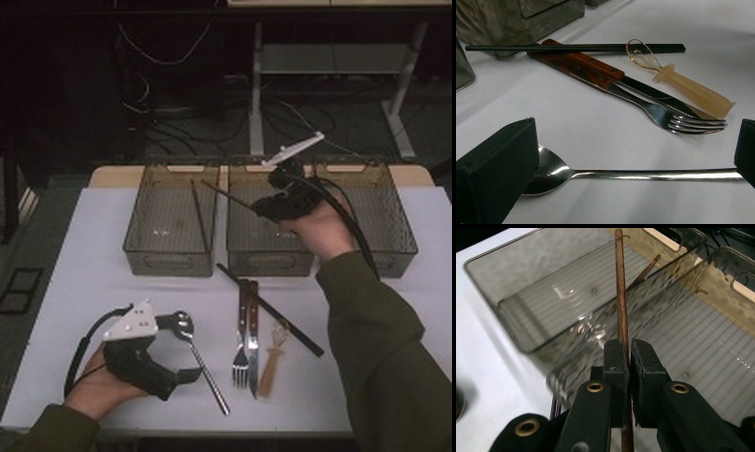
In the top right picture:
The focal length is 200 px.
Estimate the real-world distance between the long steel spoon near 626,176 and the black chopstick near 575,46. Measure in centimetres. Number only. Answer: 14.5
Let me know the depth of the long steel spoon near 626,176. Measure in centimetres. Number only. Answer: 14.2
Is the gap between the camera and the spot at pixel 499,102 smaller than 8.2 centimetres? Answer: no
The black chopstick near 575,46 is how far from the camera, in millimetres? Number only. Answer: 218
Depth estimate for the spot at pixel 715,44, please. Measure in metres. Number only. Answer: 0.282
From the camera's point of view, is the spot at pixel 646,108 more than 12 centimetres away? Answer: yes
